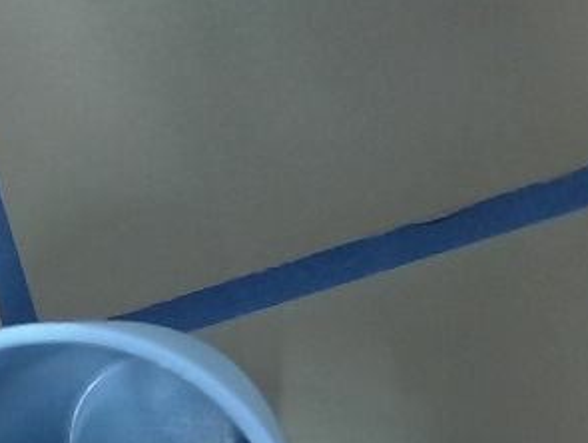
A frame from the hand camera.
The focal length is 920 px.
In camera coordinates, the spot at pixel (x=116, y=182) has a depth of 24 centimeters.
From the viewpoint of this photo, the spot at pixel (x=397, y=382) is 24 centimeters away.
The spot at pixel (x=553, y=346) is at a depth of 24 centimeters.
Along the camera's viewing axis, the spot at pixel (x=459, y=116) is 24 centimeters out.
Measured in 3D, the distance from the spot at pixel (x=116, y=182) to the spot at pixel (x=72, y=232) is 2 centimeters.
